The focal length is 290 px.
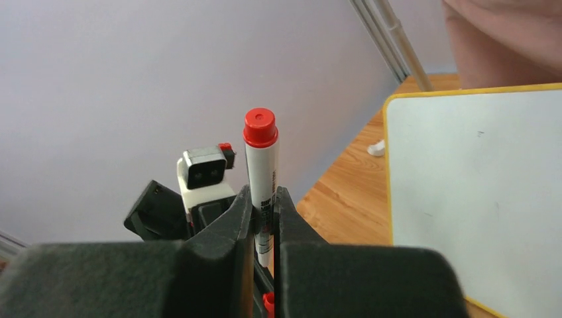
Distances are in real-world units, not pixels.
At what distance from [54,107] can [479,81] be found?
751mm

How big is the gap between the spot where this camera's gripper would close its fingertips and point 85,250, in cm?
11.7

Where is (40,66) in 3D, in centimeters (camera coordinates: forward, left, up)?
(56.4, 47.6, 18.2)

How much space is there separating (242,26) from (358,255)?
75.8 centimetres

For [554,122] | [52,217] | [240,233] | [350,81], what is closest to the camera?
[240,233]

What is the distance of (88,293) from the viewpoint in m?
0.030

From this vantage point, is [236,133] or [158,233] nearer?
[158,233]

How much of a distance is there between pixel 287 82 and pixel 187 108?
0.912ft

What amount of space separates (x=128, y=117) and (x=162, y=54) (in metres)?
0.163

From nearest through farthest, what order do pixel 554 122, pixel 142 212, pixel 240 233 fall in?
pixel 240 233
pixel 554 122
pixel 142 212

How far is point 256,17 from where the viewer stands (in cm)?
71.4

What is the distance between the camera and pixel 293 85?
0.790 meters

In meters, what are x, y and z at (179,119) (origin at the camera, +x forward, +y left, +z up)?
(0.692, 0.240, 0.092)

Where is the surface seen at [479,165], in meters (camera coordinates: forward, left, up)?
(0.327, -0.234, -0.010)

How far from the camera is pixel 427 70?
2.740 ft

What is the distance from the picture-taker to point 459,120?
0.336 metres

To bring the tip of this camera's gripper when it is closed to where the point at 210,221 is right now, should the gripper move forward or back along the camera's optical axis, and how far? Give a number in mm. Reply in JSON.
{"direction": "forward", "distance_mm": 131}

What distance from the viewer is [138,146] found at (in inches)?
26.27

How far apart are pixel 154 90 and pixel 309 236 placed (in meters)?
0.671

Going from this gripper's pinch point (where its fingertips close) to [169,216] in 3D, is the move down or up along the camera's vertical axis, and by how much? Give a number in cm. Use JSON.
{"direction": "down", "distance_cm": 5.3}

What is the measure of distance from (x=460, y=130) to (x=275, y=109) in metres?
0.510

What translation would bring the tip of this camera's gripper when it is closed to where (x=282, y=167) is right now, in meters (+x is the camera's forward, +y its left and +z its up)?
(0.681, -0.019, -0.009)

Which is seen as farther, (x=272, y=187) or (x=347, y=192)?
(x=347, y=192)

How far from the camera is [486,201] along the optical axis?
1.080ft

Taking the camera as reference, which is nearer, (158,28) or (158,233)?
(158,233)

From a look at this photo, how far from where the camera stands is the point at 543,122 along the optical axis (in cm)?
26.9

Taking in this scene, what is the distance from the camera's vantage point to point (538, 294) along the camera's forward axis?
305 mm
